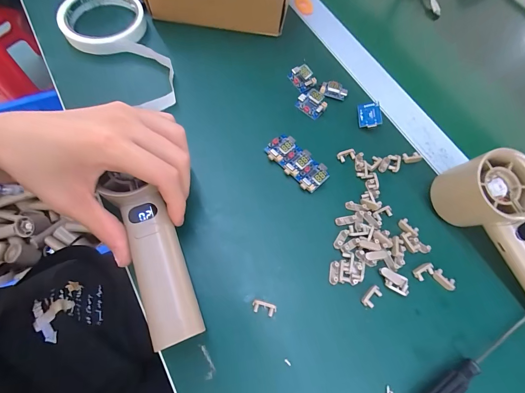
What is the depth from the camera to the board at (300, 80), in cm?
31.0
